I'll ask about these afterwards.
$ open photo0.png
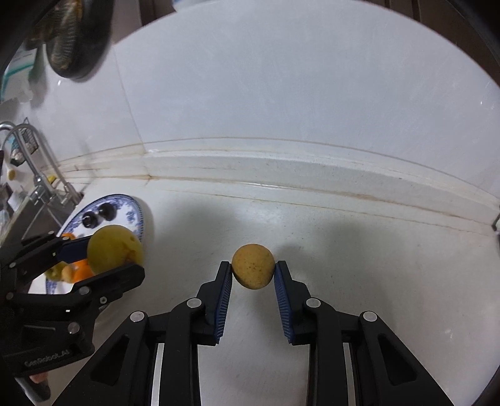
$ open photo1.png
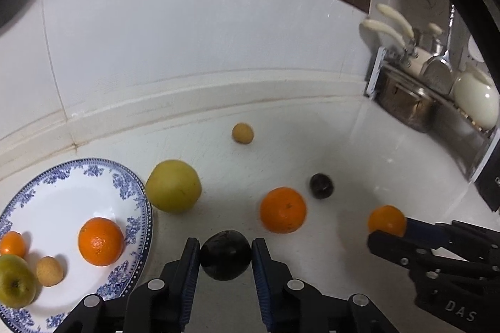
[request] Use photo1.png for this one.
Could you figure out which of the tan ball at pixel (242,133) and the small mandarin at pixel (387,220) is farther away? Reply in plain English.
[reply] The tan ball, by depth.
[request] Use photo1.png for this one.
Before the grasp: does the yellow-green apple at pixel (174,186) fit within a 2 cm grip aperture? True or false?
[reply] False
